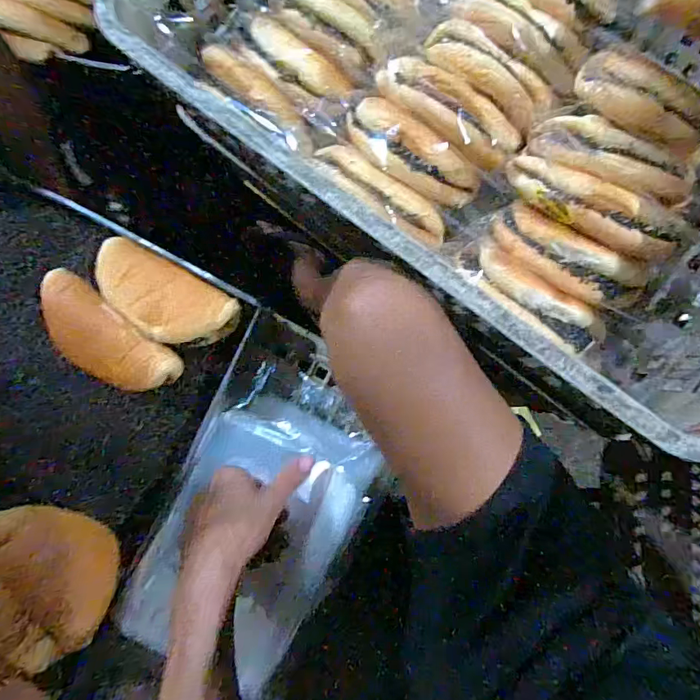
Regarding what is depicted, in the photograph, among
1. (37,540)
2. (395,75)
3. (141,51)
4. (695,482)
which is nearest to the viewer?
(141,51)

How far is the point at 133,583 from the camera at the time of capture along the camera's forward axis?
0.466 meters

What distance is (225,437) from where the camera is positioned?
1.547 feet

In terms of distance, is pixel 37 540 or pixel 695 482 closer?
pixel 37 540

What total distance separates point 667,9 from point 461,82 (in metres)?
0.163

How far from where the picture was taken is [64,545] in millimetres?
464

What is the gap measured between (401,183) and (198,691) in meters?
0.404

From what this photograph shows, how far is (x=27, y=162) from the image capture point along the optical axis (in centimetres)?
56.9

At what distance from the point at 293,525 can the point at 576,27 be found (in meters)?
0.548

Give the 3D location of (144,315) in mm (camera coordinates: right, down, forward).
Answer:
(-199, -35, 461)

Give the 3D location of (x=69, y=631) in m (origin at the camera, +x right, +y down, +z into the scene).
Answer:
(-0.252, 0.254, 0.444)

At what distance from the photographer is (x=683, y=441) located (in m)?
0.293

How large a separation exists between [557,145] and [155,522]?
521 mm

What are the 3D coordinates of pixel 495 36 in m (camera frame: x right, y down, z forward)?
(0.134, -0.286, 0.402)

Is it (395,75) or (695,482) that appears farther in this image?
(695,482)

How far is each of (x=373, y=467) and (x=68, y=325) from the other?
1.054 ft

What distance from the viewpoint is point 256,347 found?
0.492 metres

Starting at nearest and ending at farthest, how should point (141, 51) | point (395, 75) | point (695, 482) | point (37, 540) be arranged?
point (141, 51), point (395, 75), point (37, 540), point (695, 482)

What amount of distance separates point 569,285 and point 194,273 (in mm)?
360

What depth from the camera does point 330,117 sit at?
44.5cm

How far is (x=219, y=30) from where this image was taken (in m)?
0.472

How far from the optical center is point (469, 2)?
0.408m
